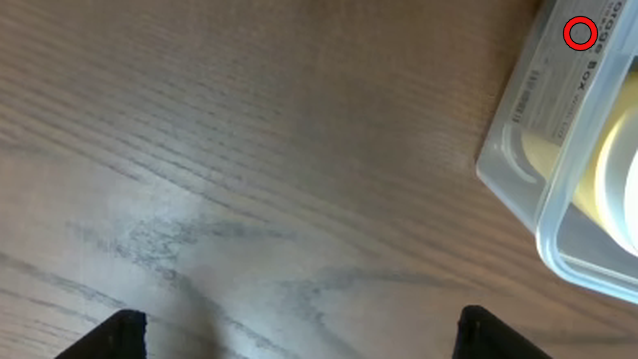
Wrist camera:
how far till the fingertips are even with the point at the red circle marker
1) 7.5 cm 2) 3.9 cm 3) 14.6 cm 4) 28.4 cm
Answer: 3)
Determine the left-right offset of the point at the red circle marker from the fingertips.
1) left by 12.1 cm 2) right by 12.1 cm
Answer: 2)
